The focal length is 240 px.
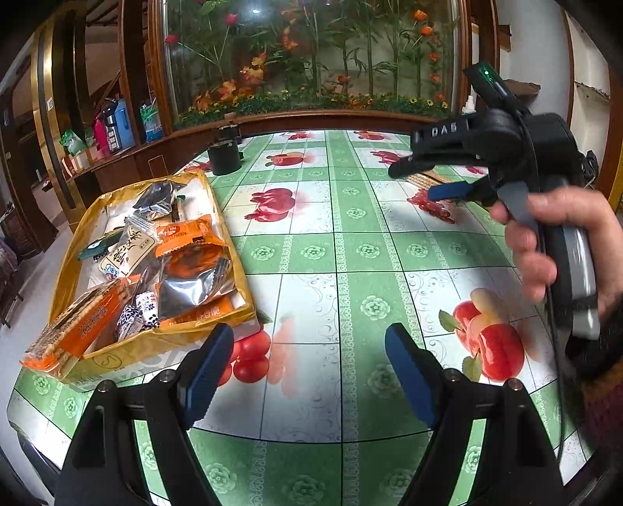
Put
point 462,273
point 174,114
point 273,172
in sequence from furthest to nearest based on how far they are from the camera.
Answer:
point 174,114, point 273,172, point 462,273

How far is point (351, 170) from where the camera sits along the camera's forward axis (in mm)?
382

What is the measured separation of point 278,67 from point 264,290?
4.357 feet

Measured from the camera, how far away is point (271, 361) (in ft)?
0.49

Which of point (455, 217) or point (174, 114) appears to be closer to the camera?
point (455, 217)

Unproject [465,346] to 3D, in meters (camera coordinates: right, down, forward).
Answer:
(0.116, 0.063, 0.143)

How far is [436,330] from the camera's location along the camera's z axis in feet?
0.51

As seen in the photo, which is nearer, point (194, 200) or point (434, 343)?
point (434, 343)

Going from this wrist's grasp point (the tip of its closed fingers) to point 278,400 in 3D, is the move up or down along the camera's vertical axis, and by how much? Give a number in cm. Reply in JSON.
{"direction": "down", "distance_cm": 5.0}

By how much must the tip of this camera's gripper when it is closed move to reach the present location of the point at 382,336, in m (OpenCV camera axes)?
(0.052, 0.018, 0.027)

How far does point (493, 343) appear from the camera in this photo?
0.14 meters

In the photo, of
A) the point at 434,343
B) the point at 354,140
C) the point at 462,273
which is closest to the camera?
the point at 434,343

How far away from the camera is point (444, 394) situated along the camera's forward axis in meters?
0.06

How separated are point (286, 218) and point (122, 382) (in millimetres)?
240

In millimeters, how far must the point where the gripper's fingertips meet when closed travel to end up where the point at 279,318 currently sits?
50

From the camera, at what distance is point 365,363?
0.14 metres

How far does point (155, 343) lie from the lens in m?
0.12

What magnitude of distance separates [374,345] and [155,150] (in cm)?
154.8

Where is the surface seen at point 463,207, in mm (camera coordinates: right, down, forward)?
(225, -79, 291)

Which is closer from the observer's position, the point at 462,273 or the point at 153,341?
the point at 153,341

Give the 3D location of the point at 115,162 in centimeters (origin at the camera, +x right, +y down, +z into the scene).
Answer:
(-119.9, -61.3, 102.0)

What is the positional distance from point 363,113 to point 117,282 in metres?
1.34

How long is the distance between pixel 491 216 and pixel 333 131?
587 millimetres

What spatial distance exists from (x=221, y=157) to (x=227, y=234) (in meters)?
0.26

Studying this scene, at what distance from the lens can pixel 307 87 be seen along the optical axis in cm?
107.9

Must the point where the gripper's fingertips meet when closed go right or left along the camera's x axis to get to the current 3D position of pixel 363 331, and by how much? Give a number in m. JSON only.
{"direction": "right", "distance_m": 0.039}

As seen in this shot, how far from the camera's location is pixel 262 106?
1122 mm
